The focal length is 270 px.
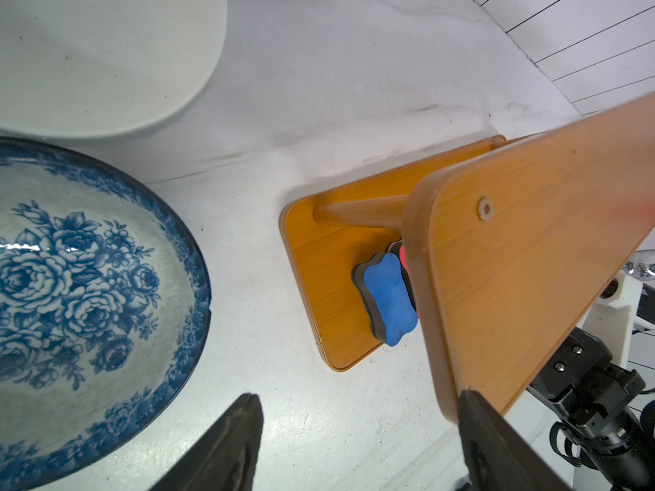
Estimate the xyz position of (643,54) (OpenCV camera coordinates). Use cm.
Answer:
(41.9, -23.9, 32.8)

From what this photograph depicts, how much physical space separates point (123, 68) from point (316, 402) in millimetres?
243

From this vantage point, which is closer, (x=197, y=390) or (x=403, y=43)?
(x=197, y=390)

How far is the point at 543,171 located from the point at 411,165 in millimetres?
151

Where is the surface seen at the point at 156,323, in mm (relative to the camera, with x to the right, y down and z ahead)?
(-91, 40, 158)

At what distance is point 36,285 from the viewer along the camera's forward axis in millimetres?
144

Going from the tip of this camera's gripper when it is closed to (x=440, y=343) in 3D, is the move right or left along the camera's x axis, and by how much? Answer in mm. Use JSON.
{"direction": "right", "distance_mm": 29}

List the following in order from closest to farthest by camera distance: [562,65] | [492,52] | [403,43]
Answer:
[403,43] < [492,52] < [562,65]

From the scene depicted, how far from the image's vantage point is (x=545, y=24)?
32.1cm

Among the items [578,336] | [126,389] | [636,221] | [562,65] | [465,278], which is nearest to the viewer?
[465,278]

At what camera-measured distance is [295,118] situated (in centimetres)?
20.7

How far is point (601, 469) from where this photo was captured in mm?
212

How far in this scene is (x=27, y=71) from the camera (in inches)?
5.72

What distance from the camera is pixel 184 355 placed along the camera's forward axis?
0.136 meters

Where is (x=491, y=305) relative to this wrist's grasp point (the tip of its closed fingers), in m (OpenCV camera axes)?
(0.052, -0.030, 0.003)

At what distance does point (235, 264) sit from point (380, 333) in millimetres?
124

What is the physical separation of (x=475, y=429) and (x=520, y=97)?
1.365ft

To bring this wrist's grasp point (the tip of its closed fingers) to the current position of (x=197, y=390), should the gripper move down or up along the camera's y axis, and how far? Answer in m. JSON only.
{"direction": "down", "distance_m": 0.038}

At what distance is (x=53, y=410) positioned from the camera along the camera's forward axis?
0.444 feet

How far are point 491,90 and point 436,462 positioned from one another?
41.4 centimetres

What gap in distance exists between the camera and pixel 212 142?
18.3 centimetres

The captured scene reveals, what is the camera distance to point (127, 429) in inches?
4.94

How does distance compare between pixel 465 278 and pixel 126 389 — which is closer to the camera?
pixel 465 278

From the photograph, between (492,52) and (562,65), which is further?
(562,65)

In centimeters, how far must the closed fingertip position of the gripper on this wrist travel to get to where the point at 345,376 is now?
15.6

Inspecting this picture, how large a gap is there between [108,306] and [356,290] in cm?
15.9

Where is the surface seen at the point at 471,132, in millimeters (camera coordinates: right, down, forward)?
(166, -120, 301)
